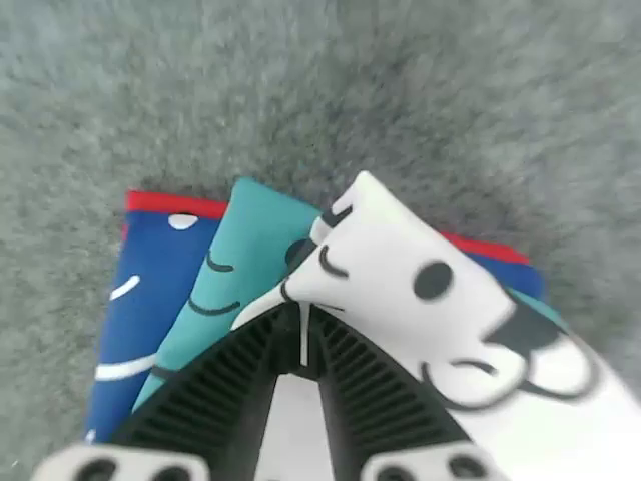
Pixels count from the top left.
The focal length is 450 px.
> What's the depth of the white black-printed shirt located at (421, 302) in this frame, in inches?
roughly 4.4 in
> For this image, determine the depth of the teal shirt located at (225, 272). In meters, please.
roughly 0.133 m
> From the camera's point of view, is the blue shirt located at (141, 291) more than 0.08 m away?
yes
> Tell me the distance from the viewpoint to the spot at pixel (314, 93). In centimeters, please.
roughly 17.3 cm
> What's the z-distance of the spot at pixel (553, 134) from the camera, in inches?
roughly 7.3 in
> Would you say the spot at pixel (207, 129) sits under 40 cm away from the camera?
yes
